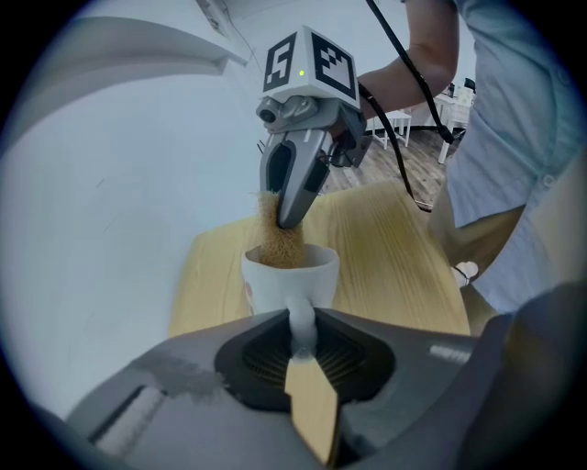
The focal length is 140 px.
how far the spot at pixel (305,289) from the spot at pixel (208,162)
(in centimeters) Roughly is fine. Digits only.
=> 73
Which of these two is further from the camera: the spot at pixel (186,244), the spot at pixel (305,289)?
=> spot at pixel (186,244)
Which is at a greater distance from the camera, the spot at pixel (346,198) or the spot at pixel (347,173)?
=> spot at pixel (347,173)
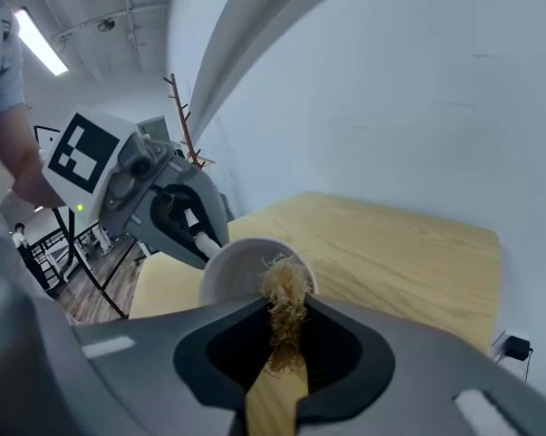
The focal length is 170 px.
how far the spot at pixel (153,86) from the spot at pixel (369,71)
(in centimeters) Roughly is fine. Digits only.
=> 373
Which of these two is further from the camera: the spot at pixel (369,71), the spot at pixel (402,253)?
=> spot at pixel (369,71)
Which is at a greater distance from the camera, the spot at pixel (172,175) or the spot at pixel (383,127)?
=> spot at pixel (383,127)
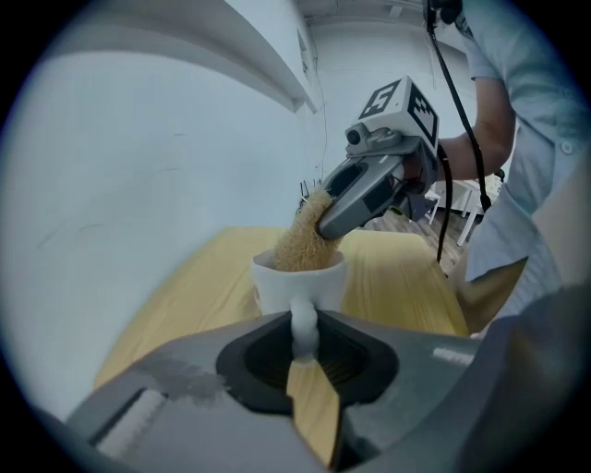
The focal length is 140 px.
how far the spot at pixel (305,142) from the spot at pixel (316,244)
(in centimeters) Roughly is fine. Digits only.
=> 165
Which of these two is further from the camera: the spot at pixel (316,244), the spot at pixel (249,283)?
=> spot at pixel (249,283)
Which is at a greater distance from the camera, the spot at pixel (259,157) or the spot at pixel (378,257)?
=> spot at pixel (259,157)
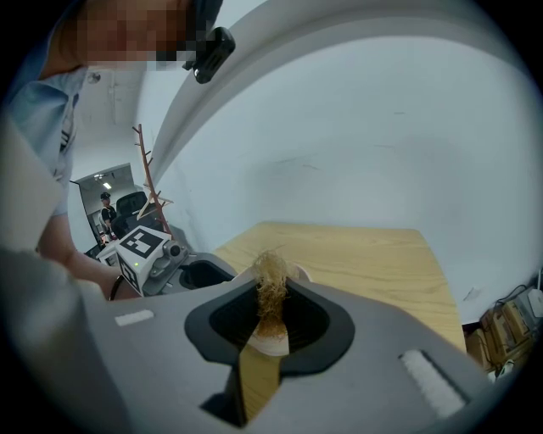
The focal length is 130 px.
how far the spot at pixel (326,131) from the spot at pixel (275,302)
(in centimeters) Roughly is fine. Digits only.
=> 43
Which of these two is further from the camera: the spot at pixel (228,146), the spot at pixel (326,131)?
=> spot at pixel (228,146)
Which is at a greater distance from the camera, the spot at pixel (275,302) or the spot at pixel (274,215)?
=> spot at pixel (274,215)
